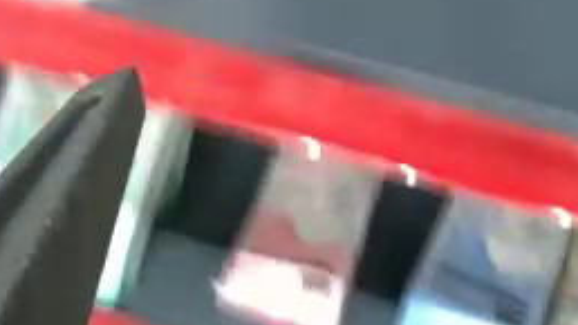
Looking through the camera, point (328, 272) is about 0.683 m away.
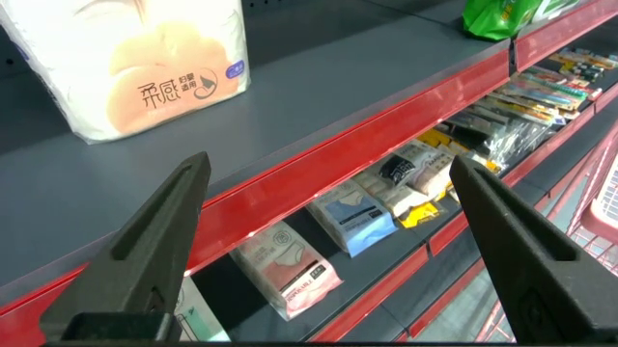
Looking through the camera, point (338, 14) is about 0.485 m away.
